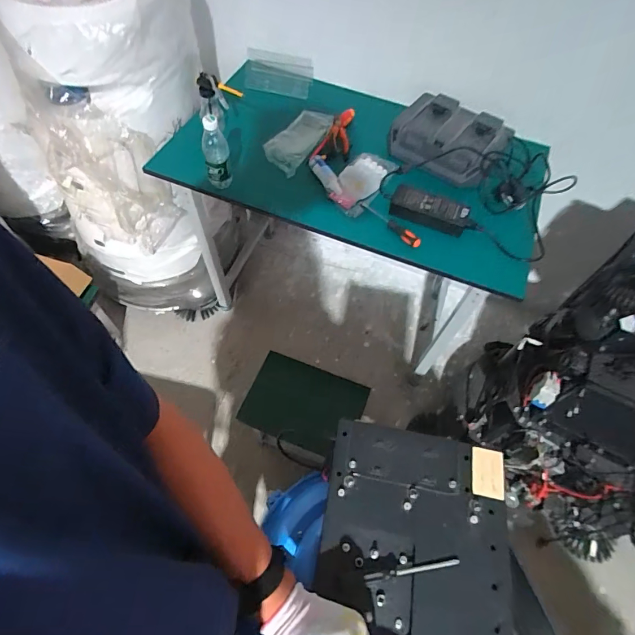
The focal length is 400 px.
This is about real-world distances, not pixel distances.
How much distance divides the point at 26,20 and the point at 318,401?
116.8 centimetres

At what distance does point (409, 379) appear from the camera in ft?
5.19

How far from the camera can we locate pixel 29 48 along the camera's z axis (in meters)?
0.92

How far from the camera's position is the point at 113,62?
94.8 centimetres

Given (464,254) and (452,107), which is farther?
(452,107)

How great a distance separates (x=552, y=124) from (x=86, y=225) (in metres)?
1.47

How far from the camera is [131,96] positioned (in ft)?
3.35

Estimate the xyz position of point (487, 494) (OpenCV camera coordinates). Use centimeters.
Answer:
(21.8, 22.7, 51.3)

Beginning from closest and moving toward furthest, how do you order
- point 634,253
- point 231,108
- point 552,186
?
point 634,253 → point 552,186 → point 231,108

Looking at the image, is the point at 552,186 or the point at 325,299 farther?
the point at 325,299

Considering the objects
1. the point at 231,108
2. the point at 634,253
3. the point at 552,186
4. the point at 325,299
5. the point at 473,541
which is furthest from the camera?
the point at 325,299

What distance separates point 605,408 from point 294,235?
1.38 meters

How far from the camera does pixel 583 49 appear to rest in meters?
0.93

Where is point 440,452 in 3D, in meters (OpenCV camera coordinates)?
(0.162, 0.178, 0.528)

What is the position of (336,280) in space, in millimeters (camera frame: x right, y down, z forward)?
(89, -174, 1884)

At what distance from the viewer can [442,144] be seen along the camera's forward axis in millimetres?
1068

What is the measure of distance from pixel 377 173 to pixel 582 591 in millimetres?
1423

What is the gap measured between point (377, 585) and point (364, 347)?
1.22m

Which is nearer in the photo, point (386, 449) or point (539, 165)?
point (386, 449)

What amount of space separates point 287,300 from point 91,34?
41.31 inches

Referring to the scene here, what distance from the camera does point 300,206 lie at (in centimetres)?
103.8

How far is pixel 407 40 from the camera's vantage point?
91.8 centimetres

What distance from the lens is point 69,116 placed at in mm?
1042
